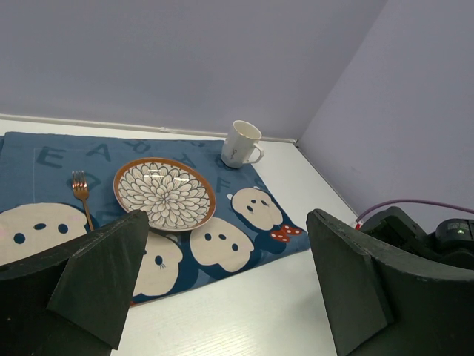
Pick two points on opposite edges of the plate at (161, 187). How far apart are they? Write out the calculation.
True size ~ 20.4 cm
Edges: (123, 166), (207, 220)
Size in pixels = sqrt((207 - 123)**2 + (220 - 166)**2) = 100 px
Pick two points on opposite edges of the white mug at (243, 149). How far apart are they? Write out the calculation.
True size ~ 12.1 cm
Edges: (236, 167), (253, 125)
Size in pixels = sqrt((253 - 236)**2 + (167 - 125)**2) = 45 px
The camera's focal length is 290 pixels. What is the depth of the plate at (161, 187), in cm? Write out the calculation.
Depth = focal length * true size / size in pixels = 290 * 20.4 / 100 = 59.2 cm
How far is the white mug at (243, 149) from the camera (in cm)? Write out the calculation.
Depth = focal length * true size / size in pixels = 290 * 12.1 / 45 = 78.0 cm
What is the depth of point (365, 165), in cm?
91.6
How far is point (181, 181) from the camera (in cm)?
64.7
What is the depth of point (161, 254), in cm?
50.4
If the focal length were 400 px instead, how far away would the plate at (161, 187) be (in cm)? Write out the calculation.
Depth = focal length * true size / size in pixels = 400 * 20.4 / 100 = 81.6 cm
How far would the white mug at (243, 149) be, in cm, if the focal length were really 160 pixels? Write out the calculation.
Depth = focal length * true size / size in pixels = 160 * 12.1 / 45 = 43.0 cm
